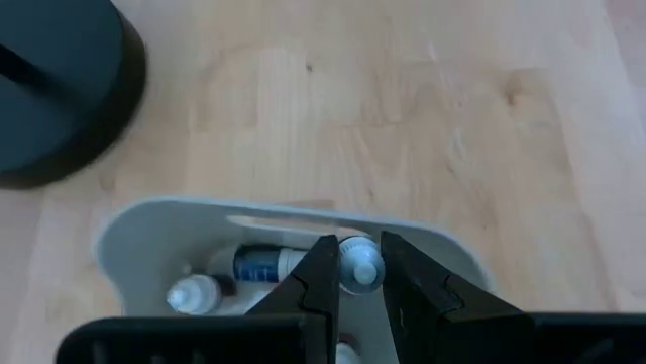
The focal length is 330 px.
Operator: Which is the closer of the two, the shallow grey tray located at (132, 243) or the point at (192, 42)?
a) the shallow grey tray located at (132, 243)
b) the point at (192, 42)
Robot: a)
Operator: dist the point at (226, 172) to the shallow grey tray located at (132, 243)?
a) 18 millimeters
b) 34 millimeters
c) 65 millimeters
d) 123 millimeters
Robot: c)
Operator: how far is the point at (433, 287) from the point at (52, 185) in real life
a) 416 millimeters
b) 225 millimeters
Robot: b)
Operator: the depth at the point at (52, 185)?
a) 289 millimeters
b) 194 millimeters
c) 430 millimeters
d) 641 millimeters
Robot: b)
